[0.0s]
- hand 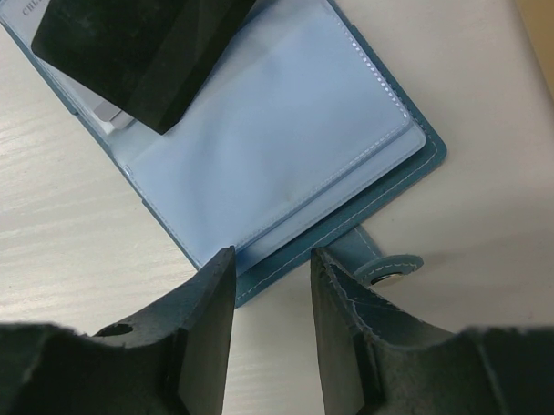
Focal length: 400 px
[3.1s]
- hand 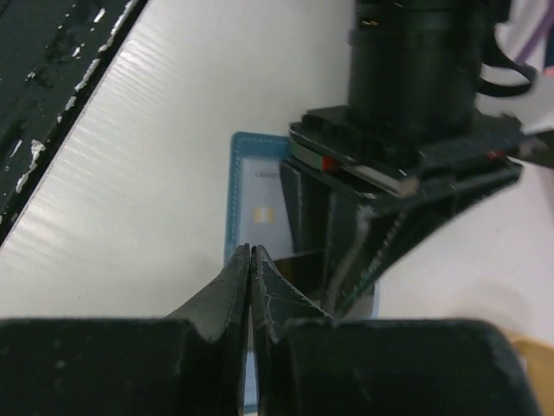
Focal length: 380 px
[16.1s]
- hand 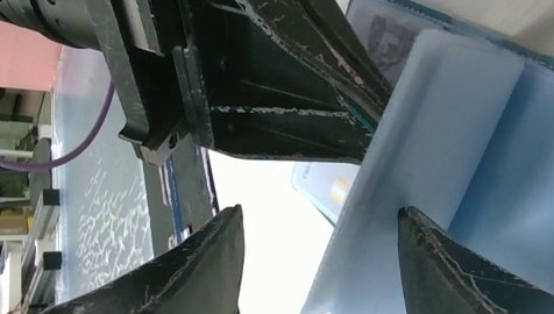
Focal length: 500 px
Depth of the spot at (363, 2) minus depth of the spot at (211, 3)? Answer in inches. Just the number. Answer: 2.4
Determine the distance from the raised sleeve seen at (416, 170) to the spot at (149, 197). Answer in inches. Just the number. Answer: 13.9
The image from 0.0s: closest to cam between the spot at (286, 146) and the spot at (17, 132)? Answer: spot at (286, 146)
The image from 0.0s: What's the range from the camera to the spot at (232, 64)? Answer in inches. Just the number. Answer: 5.5
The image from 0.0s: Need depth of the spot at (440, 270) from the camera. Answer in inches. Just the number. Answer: 5.8
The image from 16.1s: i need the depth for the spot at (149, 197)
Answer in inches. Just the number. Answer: 18.0
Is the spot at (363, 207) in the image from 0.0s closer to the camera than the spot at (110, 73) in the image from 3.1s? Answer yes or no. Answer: yes
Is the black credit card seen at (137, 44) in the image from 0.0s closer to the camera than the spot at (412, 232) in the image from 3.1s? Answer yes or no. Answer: yes
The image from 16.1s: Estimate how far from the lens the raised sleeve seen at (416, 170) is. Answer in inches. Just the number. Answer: 5.4
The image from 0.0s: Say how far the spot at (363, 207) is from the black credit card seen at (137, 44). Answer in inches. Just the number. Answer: 3.9
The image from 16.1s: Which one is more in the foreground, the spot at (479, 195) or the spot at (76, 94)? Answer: spot at (479, 195)
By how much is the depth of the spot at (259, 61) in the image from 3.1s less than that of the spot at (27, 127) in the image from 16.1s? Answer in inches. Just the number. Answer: 200.4
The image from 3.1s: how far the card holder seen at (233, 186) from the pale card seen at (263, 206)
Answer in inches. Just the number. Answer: 0.8
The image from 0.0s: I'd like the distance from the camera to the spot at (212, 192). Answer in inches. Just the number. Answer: 5.8
